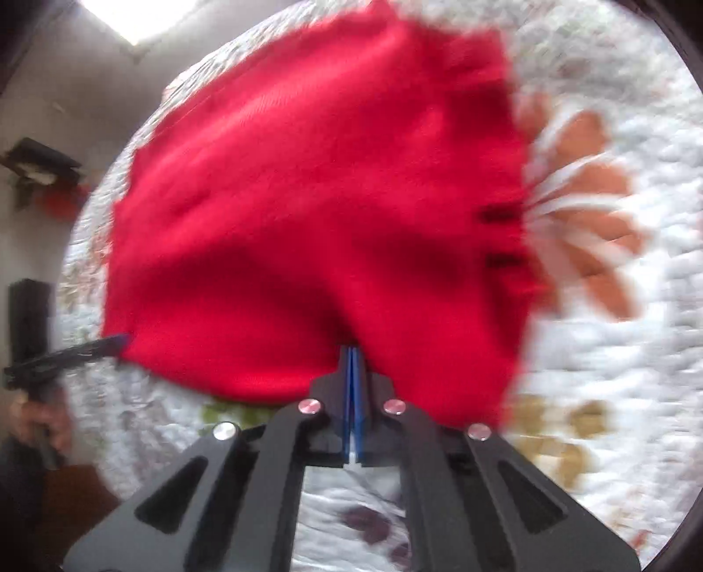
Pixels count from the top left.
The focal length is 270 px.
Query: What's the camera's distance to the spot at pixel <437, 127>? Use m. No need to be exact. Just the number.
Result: 0.11
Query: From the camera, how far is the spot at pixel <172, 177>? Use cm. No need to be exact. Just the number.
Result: 19
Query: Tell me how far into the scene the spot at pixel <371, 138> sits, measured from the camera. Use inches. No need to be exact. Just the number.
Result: 5
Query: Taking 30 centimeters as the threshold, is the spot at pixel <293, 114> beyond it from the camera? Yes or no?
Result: No
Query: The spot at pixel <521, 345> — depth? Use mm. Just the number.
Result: 99
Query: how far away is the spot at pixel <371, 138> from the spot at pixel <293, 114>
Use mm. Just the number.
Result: 60
